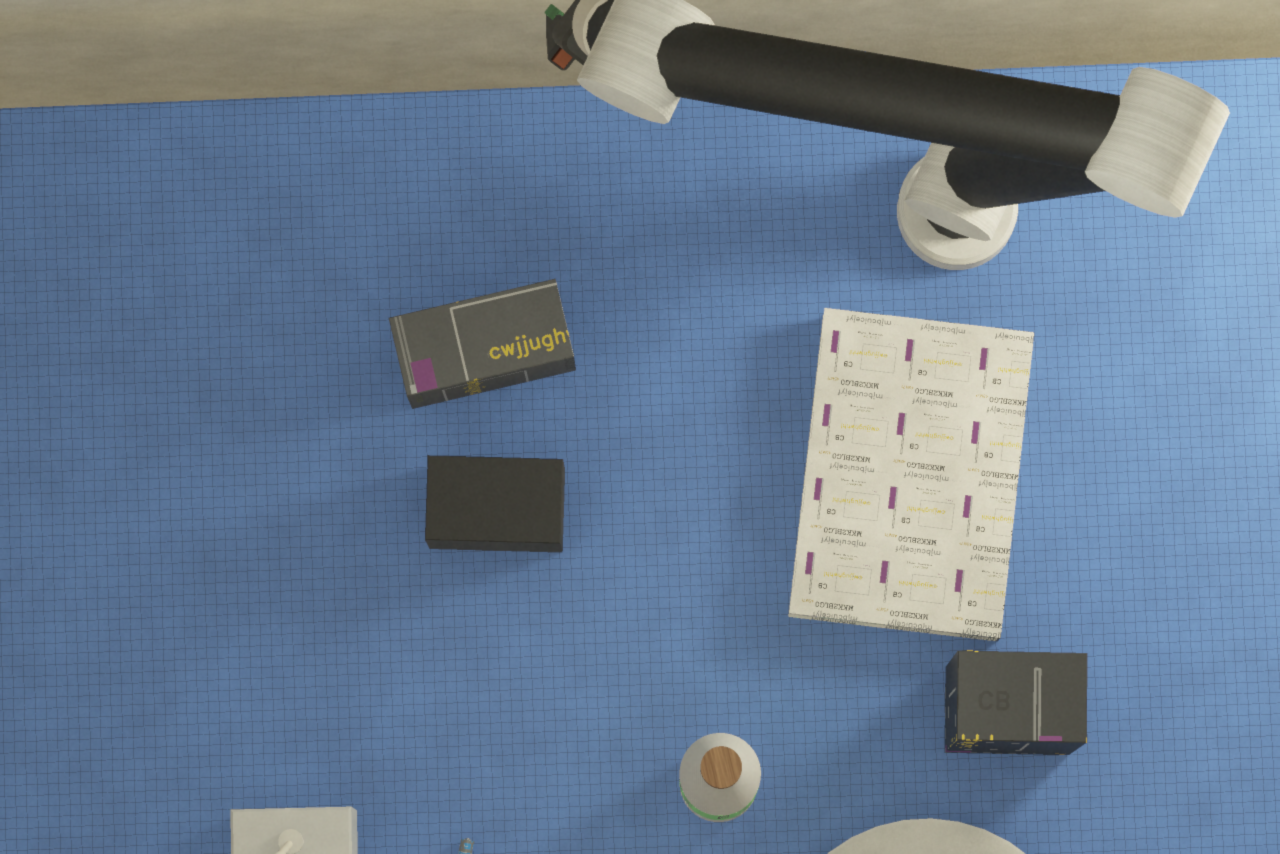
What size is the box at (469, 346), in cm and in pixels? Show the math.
Physical size ~ 13.0 cm
Endpoints: (399, 363), (565, 324)
Size in the image = sqrt((565 - 399)**2 + (363 - 324)**2) = 171 px
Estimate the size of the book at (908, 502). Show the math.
Physical size ~ 23.8 cm
Endpoints: (894, 628), (929, 320)
Size in the image = sqrt((929 - 894)**2 + (628 - 320)**2) = 310 px
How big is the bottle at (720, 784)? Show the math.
Physical size ~ 6.7 cm
Endpoints: (720, 733), (720, 821)
Size in the image = 821 - 733 = 88 px
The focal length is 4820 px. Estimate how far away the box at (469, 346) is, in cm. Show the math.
Depth = focal length * physical size / size in the image = 4820 * 13.0 / 171 = 366.4 cm
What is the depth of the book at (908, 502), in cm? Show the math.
Depth = focal length * physical size / size in the image = 4820 * 23.8 / 310 = 370.1 cm
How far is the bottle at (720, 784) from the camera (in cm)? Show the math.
Depth = focal length * physical size / size in the image = 4820 * 6.7 / 88 = 367.0 cm
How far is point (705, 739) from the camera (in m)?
3.55
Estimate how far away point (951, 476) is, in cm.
368.1
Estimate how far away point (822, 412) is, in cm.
368.8
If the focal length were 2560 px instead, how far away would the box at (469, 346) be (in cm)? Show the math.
Depth = focal length * physical size / size in the image = 2560 * 13.0 / 171 = 194.6 cm
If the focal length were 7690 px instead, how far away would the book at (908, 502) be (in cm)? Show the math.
Depth = focal length * physical size / size in the image = 7690 * 23.8 / 310 = 590.4 cm
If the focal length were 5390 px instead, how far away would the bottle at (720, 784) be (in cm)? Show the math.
Depth = focal length * physical size / size in the image = 5390 * 6.7 / 88 = 410.4 cm
